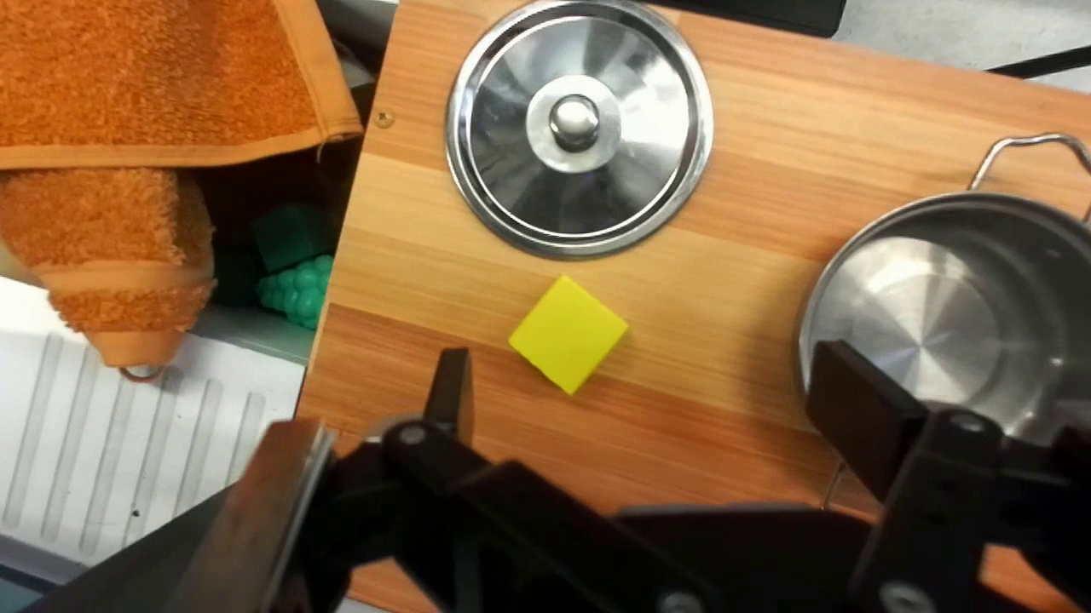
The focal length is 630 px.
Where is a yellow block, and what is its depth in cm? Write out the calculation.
Location: (568, 334)
Edge pixels: (538, 369), (597, 299)
Apparent size = sqrt((597 - 538)**2 + (369 - 299)**2) = 92 px
True size ~ 3.4 cm
Depth = focal length * true size / apparent size = 630 * 3.4 / 92 = 23.3 cm
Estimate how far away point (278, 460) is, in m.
0.102
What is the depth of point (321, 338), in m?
0.263
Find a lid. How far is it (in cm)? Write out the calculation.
Location: (580, 132)
Edge pixels: (447, 128), (712, 128)
Apparent size = 712 - 447 = 265 px
True size ~ 10.7 cm
Depth = focal length * true size / apparent size = 630 * 10.7 / 265 = 25.4 cm
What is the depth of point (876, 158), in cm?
24.7
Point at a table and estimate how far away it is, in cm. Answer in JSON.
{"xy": [724, 282], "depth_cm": 25.4}
